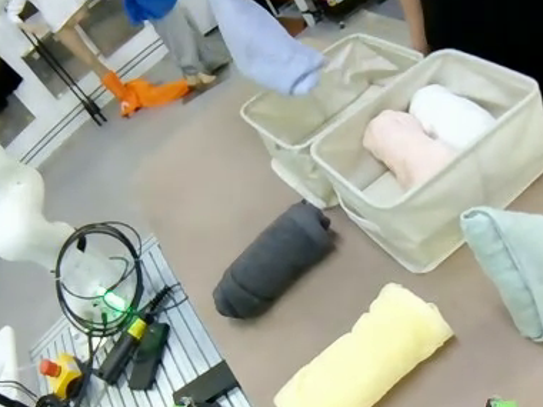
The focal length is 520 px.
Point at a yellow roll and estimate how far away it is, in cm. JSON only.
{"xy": [402, 329], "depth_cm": 59.1}
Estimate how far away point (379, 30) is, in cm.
286.2
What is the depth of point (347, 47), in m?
0.938
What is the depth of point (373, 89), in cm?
99.1
